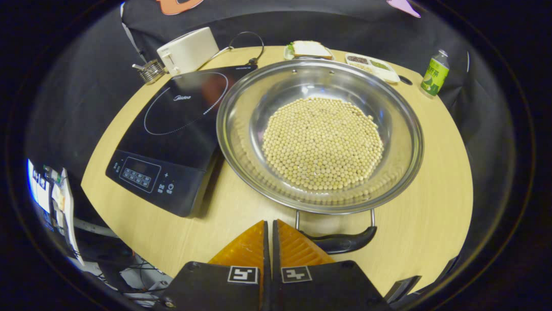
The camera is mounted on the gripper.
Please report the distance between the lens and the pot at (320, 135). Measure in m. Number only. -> 0.238
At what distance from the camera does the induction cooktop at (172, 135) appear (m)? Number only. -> 0.215
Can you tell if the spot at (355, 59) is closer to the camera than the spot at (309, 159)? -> No.
